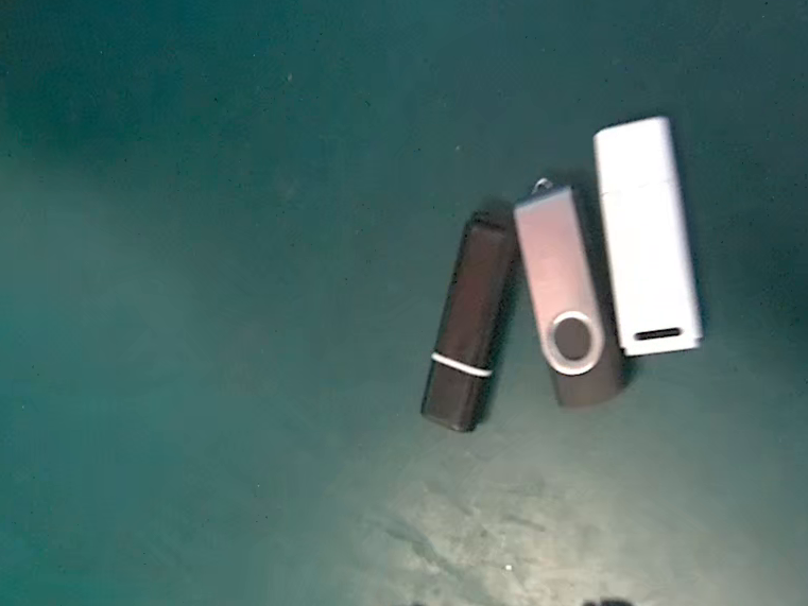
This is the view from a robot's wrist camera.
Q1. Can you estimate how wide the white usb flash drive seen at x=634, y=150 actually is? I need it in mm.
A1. 21

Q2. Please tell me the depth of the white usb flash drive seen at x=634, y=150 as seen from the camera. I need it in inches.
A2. 7.5

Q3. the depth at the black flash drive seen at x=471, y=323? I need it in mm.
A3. 201

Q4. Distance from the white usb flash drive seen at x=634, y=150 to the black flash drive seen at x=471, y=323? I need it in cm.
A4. 6.3

